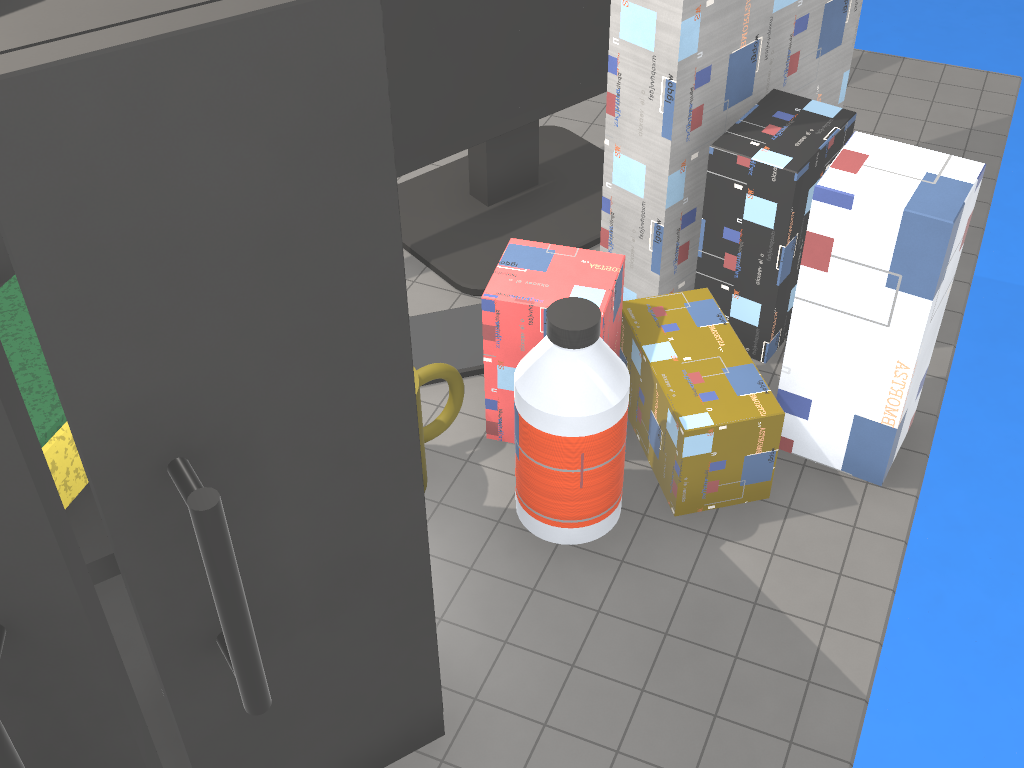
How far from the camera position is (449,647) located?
2.211 ft

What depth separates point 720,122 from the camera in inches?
32.04

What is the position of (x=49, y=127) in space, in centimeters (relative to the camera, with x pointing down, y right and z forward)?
(-7.1, -12.8, 33.1)

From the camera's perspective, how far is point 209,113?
0.35m

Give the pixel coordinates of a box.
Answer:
(871, 300)

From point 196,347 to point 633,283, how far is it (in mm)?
519

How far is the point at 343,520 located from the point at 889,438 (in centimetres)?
39.1

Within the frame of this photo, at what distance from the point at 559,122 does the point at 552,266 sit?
41.5 cm

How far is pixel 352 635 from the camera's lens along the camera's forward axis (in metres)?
0.54

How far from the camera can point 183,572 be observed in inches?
17.99

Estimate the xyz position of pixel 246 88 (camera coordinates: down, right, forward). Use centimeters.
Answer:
(-8.8, -7.9, 35.6)

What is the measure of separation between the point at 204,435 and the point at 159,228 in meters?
0.09

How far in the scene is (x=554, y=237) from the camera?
3.153ft

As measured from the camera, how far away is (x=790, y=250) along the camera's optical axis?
31.52 inches

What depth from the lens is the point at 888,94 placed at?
3.788 feet

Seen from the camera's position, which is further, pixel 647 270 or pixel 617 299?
pixel 647 270

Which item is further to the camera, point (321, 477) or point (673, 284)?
point (673, 284)

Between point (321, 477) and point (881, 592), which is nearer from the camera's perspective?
point (321, 477)
